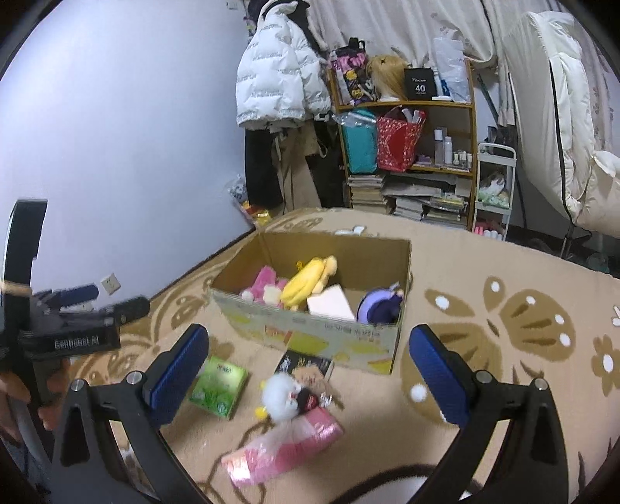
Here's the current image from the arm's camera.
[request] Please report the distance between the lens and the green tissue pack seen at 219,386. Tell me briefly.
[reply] About 10.1 inches.
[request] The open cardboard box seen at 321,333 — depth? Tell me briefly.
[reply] 9.8 inches from the camera.
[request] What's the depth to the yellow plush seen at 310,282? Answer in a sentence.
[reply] It's about 12.9 inches away.
